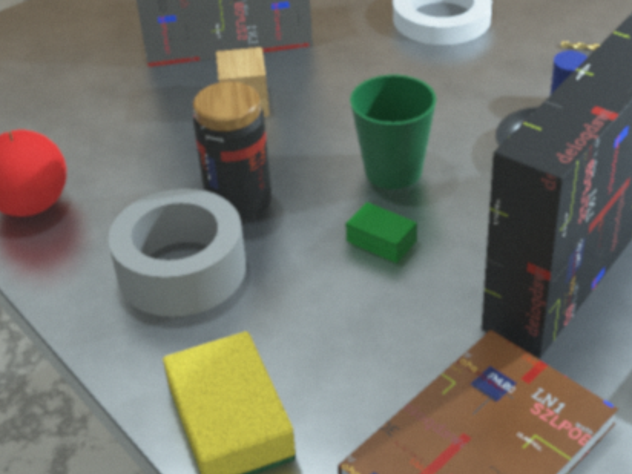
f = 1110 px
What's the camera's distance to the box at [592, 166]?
83.2 centimeters

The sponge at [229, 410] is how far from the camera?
84.2 centimeters

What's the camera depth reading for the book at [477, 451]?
82.4 centimeters

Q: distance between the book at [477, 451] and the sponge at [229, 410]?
18.8 centimeters

